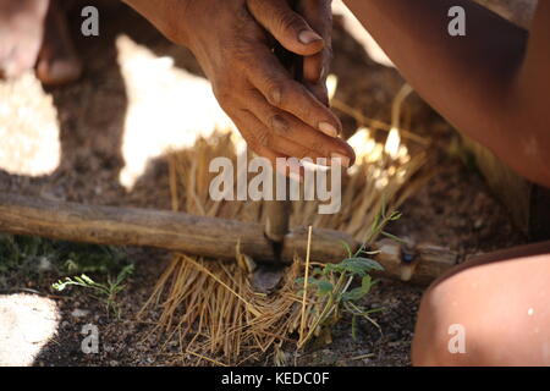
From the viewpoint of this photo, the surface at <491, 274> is seventy-three centimetres away.
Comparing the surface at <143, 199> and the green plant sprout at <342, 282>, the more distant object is the surface at <143, 199>.
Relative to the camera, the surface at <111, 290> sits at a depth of ninety centimetres.
